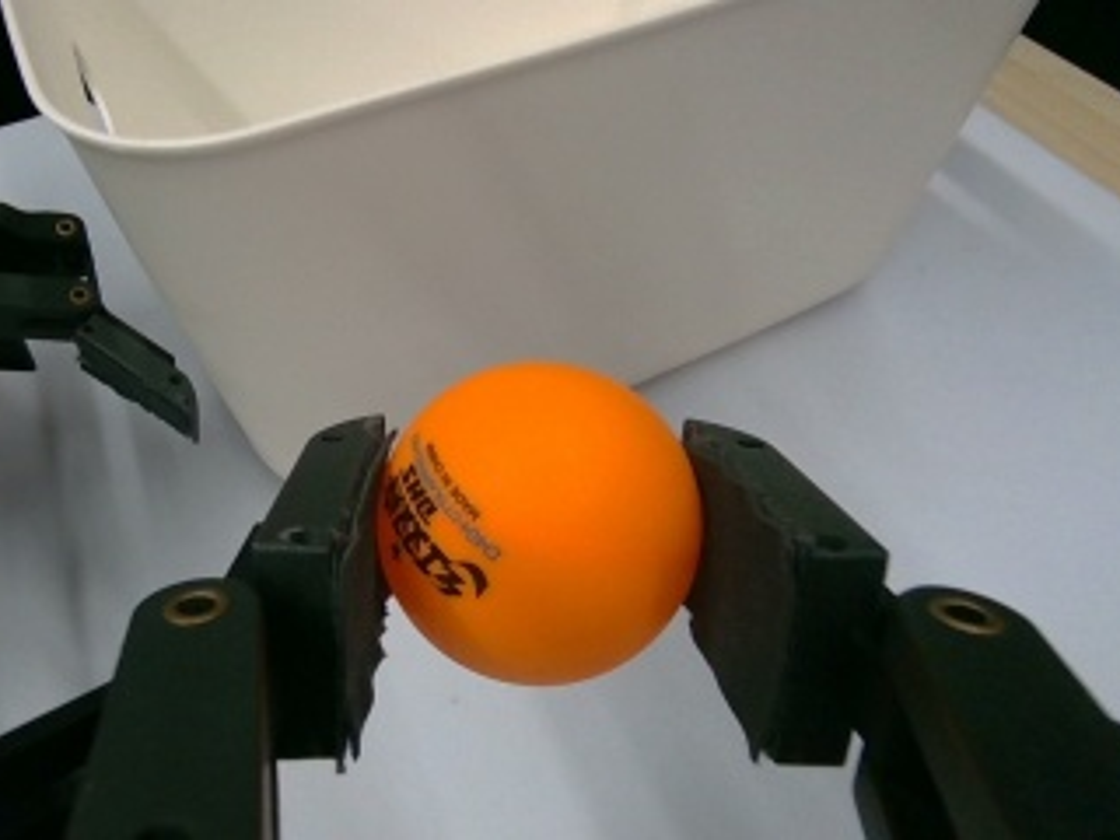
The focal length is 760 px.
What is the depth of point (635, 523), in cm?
6.9
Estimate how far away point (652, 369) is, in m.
0.259
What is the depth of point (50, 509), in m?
0.264
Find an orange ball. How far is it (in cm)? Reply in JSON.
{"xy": [537, 516], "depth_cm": 6.6}
